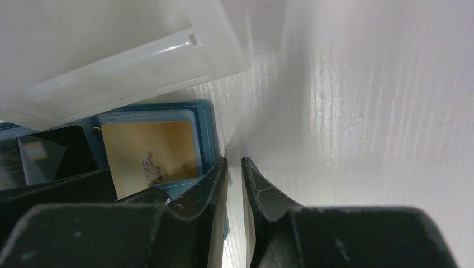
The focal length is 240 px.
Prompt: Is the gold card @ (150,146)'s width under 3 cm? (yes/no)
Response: No

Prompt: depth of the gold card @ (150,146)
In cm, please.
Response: The depth is 14.6 cm.

